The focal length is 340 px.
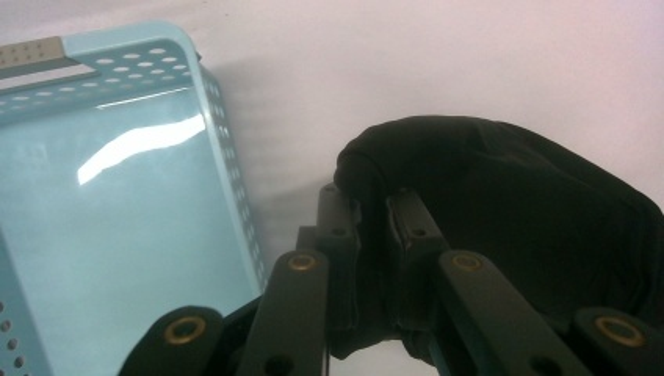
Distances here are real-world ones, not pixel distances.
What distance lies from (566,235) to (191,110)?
0.25 meters

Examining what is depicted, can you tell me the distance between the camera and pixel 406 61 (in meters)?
0.27

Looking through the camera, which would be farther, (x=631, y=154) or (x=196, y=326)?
(x=631, y=154)

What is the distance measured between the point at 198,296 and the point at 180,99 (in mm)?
159

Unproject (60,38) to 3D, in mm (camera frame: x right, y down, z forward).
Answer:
(-140, -77, 174)

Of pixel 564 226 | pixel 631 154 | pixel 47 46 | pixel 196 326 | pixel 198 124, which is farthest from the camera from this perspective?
pixel 631 154

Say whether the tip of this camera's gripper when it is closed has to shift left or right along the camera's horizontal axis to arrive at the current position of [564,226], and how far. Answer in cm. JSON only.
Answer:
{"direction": "right", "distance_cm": 8.3}

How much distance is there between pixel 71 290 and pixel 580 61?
1.514 feet

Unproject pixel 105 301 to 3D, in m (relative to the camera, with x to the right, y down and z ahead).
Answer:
(-0.183, 0.093, 0.273)

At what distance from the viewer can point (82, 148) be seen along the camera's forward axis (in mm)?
258

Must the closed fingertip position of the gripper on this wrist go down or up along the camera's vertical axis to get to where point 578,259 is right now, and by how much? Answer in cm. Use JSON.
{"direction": "down", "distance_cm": 2.3}

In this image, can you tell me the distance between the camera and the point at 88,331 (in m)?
0.28

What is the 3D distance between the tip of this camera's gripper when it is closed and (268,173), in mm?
173

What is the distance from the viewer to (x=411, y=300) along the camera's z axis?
0.08m

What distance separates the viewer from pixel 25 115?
244mm

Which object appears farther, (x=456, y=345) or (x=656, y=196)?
(x=656, y=196)

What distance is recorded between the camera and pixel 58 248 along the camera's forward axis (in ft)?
0.87

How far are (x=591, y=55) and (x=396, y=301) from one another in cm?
32.2

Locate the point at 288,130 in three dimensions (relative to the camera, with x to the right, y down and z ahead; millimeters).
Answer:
(-33, -45, 271)

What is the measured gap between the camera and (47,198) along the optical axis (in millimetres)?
260

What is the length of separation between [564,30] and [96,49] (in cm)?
34.0

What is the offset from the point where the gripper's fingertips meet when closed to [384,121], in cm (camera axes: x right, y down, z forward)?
(3.3, -6.0, 16.4)

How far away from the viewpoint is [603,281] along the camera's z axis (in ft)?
0.45

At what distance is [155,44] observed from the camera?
0.598 ft

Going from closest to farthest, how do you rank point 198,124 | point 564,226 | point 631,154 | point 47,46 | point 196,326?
point 196,326 → point 564,226 → point 47,46 → point 198,124 → point 631,154

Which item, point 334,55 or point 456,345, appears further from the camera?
point 334,55

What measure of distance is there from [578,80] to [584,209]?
8.36 inches
